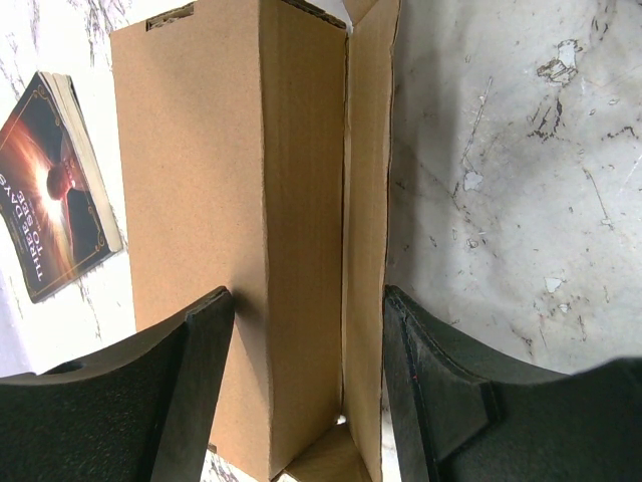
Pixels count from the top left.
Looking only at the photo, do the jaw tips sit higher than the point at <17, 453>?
Yes.

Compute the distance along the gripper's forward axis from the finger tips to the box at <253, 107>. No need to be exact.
0.03m from the fingertips.

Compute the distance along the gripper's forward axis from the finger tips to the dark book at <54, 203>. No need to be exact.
0.16m from the fingertips.

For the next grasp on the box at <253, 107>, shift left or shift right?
From what I can see, left.

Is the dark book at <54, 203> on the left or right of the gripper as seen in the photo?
Left!

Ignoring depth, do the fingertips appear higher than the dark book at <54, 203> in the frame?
No.

